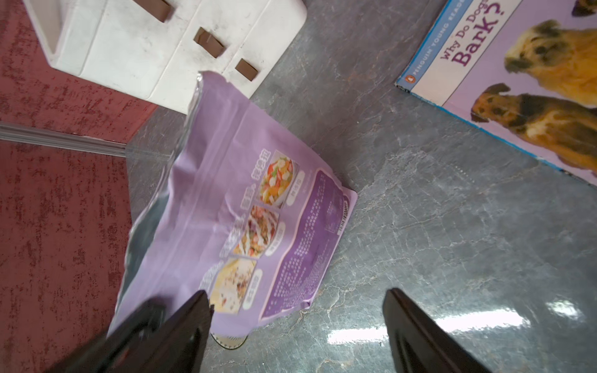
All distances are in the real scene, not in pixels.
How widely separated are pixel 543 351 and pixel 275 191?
29.0cm

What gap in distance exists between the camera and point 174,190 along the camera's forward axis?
4.80 inches

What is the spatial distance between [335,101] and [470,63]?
0.164 metres

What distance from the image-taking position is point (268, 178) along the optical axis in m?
0.163

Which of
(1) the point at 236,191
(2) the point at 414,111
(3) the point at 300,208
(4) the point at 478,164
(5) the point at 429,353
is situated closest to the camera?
(5) the point at 429,353

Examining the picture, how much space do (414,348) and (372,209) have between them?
8.84 inches

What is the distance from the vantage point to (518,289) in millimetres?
209

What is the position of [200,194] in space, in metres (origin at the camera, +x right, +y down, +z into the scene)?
(-0.059, 0.007, 0.131)

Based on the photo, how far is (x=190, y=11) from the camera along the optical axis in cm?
27.1

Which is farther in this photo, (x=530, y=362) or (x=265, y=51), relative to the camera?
(x=265, y=51)

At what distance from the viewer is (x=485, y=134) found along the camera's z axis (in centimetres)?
23.0

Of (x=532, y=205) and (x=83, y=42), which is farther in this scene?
(x=83, y=42)

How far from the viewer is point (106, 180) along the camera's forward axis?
28.18 inches

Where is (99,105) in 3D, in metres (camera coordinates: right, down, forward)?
(-0.564, -0.207, 0.603)

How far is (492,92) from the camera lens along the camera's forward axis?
0.224 metres

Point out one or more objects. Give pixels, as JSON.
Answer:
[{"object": "bowl", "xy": [229, 342]}]

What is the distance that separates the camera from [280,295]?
202mm

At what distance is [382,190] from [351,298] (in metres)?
0.149
